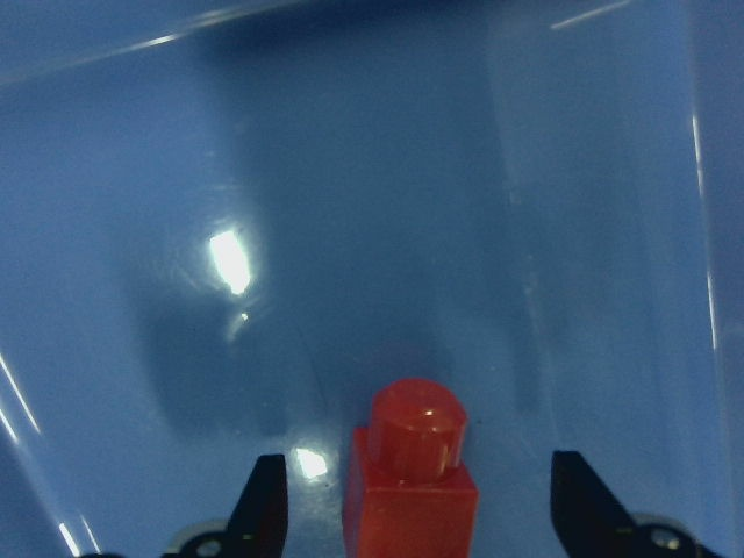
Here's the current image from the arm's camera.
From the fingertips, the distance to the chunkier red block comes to 1.6 centimeters.
